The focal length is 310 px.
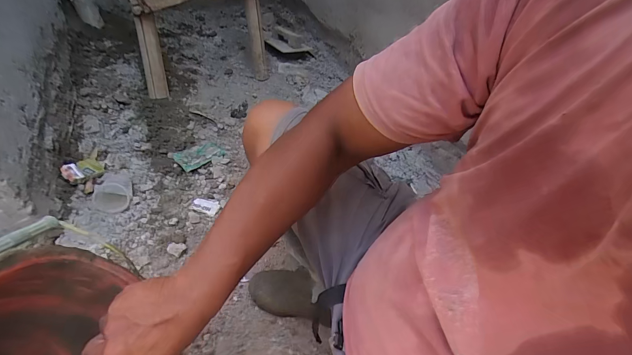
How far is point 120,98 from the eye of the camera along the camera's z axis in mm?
1358

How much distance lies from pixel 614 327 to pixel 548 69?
14.6cm

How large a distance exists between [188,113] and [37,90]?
0.47m

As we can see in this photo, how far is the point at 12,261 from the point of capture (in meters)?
0.31

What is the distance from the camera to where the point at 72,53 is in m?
1.53

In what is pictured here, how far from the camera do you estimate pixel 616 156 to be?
0.16 m

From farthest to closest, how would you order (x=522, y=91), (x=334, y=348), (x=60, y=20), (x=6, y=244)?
(x=60, y=20) > (x=334, y=348) > (x=6, y=244) > (x=522, y=91)

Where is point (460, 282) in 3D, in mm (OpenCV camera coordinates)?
(118, 85, 255)

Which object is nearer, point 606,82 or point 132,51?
point 606,82

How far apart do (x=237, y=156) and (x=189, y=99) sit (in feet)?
1.44

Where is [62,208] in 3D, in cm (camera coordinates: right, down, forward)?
(-73.6, 9.1, 90.4)

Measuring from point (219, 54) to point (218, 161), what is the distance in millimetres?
918

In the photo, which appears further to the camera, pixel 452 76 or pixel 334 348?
pixel 334 348

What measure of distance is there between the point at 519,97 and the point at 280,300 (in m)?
0.63

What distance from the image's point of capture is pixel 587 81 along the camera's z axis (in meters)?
0.17

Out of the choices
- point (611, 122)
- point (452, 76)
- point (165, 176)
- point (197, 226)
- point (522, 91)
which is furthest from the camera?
point (165, 176)

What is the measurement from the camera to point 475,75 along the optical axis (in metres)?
0.24

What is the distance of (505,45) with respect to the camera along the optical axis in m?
0.22

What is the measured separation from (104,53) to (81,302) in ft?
5.80

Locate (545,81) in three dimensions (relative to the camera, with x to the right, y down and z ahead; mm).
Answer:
(142, -59, 193)

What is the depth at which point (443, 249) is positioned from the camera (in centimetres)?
27.6

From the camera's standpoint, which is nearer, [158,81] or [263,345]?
[263,345]

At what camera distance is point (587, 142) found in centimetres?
17.0
